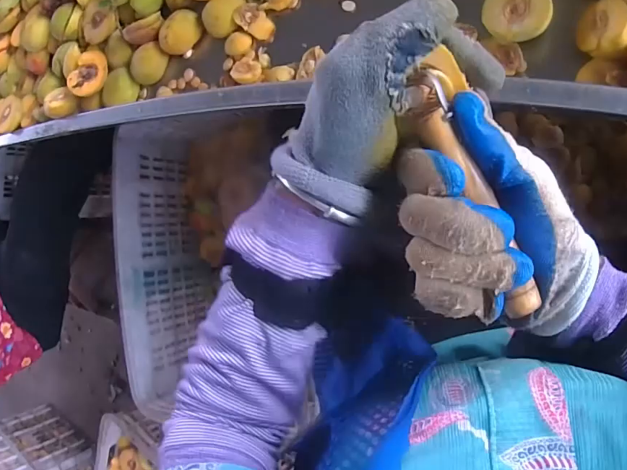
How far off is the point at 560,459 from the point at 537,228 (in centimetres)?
12.0

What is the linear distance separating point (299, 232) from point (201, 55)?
1.170 feet

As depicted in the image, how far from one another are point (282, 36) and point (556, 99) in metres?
0.289

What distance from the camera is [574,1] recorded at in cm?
32.0

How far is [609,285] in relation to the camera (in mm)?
216

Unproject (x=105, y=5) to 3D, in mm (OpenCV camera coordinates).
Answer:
(-291, -304, 490)

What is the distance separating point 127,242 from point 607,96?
73.0 cm

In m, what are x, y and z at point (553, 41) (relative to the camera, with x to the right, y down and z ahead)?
(0.218, -0.189, 0.346)

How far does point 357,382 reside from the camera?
0.287 meters

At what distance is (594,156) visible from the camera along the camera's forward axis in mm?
442

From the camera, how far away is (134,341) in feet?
2.371

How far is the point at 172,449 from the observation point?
25.4cm

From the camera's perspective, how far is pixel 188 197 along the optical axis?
887 millimetres

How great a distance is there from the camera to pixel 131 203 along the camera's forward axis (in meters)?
0.747

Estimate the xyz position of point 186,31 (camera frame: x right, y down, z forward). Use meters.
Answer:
(-0.158, -0.239, 0.473)

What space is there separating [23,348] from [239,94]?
79.7 cm

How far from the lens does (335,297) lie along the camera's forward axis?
0.275 meters
